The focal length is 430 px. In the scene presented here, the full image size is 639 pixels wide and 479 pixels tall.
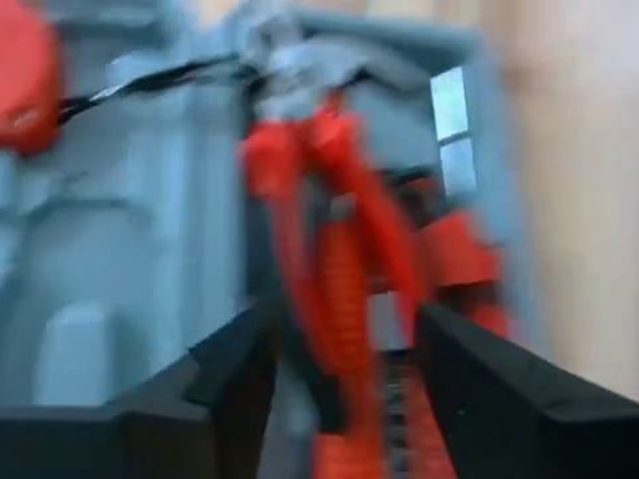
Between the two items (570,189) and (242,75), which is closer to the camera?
(242,75)

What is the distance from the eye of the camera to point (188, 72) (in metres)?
0.157

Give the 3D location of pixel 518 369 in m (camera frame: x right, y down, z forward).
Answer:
(0.032, 0.021, 0.070)

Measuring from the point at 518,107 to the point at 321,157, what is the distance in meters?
0.140

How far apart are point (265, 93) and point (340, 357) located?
0.095 m

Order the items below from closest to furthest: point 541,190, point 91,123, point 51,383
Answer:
point 51,383 < point 91,123 < point 541,190

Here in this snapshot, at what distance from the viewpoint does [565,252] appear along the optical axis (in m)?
0.211

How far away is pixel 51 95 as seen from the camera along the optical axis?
0.147 meters

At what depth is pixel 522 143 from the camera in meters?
0.221

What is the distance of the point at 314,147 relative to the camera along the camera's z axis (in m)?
0.141

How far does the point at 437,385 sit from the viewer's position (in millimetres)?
92

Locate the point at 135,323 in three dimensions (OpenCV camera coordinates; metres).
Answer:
(-0.063, 0.029, 0.144)

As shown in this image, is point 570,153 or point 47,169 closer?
point 47,169

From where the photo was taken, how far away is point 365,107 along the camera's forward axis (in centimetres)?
17.4

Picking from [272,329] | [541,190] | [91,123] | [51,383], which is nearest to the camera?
[272,329]

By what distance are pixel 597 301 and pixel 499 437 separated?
0.570 ft

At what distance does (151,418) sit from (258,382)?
4.4 cm

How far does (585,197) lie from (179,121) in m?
0.199

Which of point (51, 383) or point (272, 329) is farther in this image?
point (51, 383)

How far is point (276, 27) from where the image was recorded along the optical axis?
0.165 m

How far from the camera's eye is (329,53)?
0.554 feet

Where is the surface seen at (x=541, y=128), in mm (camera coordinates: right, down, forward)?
(115, -58, 227)

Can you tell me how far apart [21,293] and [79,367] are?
0.101 feet
